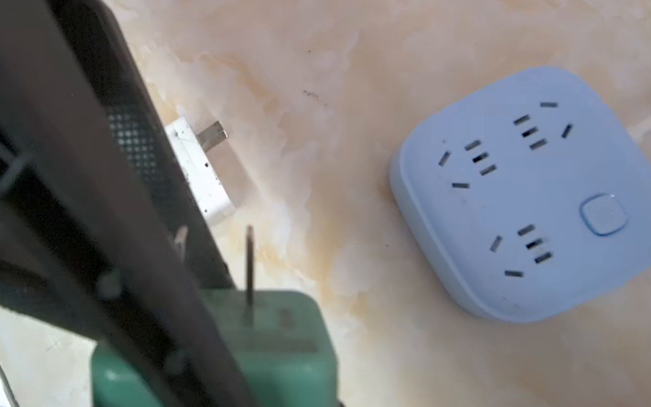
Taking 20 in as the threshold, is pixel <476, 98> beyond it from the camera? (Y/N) N.
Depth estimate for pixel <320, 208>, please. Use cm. 25.8
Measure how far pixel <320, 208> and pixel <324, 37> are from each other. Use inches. 3.8
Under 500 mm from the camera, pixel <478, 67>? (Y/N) Y.
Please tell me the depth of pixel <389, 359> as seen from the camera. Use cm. 24.8
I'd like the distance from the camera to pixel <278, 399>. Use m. 0.071
